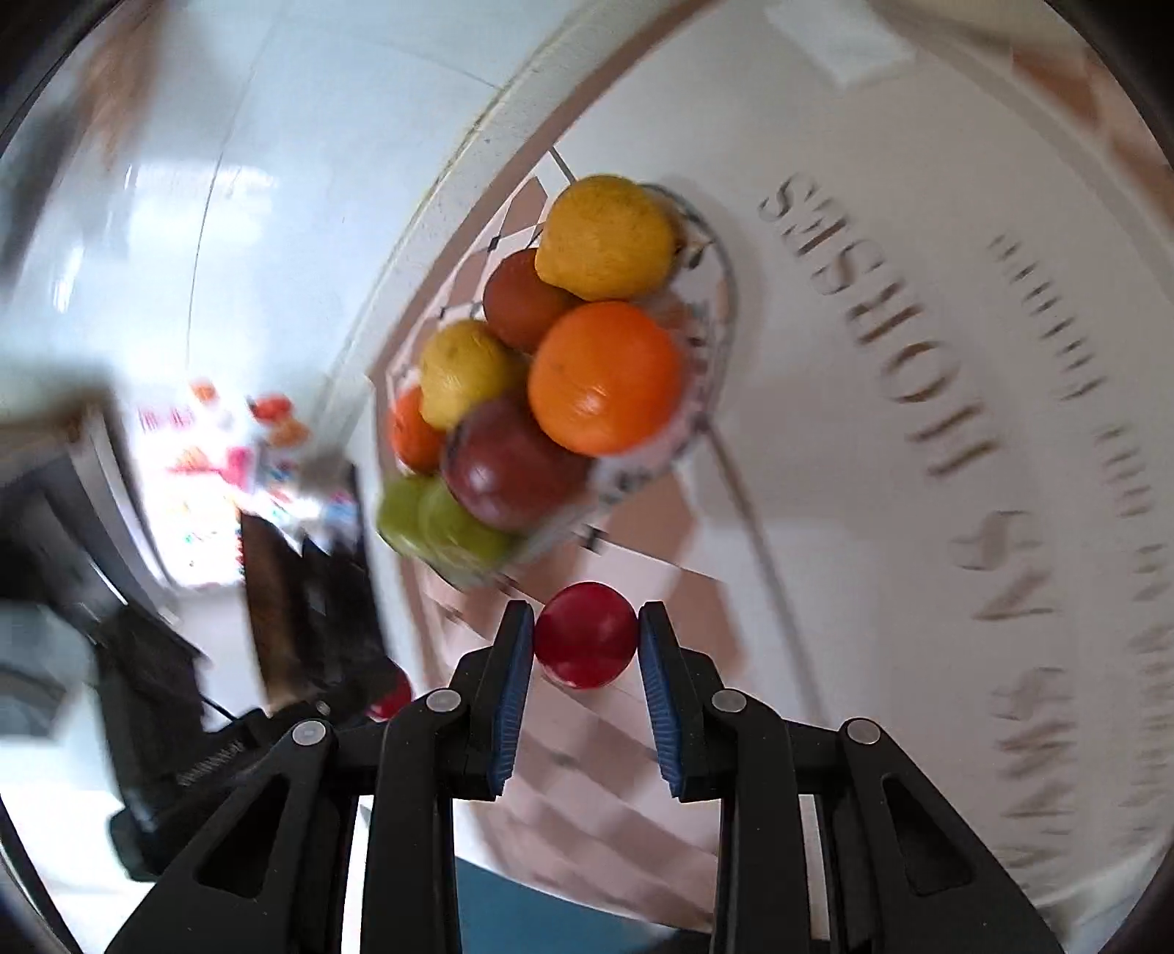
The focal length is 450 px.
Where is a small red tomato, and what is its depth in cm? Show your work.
Pixel: (588, 630)
Endpoints: (551, 600), (622, 671)
Apparent size = √((622 - 551)² + (671 - 600)²) = 100 px
True size ≈ 2.8 cm
Distance = focal length · true size / apparent size = 450 · 2.8 / 100 = 12.6 cm
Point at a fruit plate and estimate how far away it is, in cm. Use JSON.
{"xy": [695, 306], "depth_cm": 18.0}
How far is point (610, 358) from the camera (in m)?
0.161
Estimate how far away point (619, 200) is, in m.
0.147
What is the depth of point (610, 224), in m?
0.150
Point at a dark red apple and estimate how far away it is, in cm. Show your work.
Pixel: (503, 468)
Endpoints: (461, 422), (557, 510)
Apparent size = √((557 - 461)² + (510 - 422)²) = 130 px
True size ≈ 6.1 cm
Distance = focal length · true size / apparent size = 450 · 6.1 / 130 = 21.1 cm
